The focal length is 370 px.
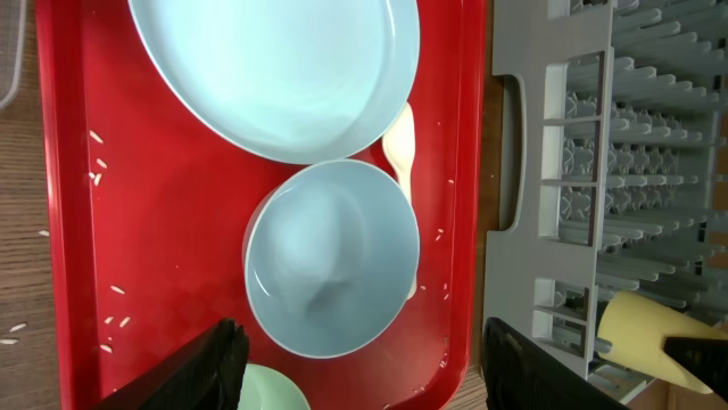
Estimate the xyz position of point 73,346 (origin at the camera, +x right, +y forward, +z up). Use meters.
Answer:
(-0.142, 0.178, -0.068)

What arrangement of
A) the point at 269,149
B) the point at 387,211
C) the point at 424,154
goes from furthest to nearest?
the point at 424,154 → the point at 387,211 → the point at 269,149

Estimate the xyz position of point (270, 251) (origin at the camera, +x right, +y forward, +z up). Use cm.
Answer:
(-6.1, 23.9, -2.9)

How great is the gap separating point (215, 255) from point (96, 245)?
60 millimetres

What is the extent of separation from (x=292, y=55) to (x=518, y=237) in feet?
0.83

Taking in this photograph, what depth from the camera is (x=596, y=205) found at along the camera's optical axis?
0.29 meters

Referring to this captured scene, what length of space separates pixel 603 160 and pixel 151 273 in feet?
1.06

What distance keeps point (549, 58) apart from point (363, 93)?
0.555ft

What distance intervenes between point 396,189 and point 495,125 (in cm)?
17.9

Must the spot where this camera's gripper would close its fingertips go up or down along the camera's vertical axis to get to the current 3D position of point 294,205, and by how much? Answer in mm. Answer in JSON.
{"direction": "up", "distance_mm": 34}

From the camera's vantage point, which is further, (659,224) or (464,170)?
(659,224)

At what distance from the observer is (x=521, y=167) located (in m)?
0.34

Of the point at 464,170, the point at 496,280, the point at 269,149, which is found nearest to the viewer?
the point at 269,149

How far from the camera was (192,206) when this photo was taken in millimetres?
214

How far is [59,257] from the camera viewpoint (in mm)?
171

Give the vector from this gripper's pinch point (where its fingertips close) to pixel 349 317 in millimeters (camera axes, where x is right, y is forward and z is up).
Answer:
(-9, 155, -41)

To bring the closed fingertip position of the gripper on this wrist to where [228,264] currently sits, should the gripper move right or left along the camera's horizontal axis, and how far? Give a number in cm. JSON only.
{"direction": "left", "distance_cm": 8.4}

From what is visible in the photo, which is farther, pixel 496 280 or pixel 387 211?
pixel 496 280

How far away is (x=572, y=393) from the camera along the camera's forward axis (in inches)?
2.30

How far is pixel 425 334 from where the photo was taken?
332 millimetres

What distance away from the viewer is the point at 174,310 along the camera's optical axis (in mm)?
214

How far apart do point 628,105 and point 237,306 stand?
517 mm

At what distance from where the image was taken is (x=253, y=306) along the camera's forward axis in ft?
0.63

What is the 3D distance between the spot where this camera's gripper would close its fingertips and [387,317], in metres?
0.15

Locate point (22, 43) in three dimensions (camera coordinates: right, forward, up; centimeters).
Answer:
(-15.1, 16.2, 7.2)

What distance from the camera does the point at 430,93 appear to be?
12.16 inches

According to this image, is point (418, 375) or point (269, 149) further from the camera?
point (418, 375)
